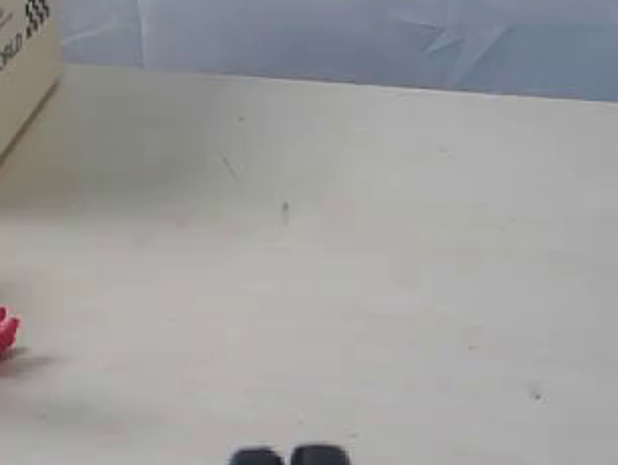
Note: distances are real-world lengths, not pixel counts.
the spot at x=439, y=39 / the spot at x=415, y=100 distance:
14.0 centimeters.
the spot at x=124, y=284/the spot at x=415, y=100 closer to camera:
The spot at x=124, y=284.
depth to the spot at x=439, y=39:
76.7 centimeters.
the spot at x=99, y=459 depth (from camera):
36.9 centimeters.
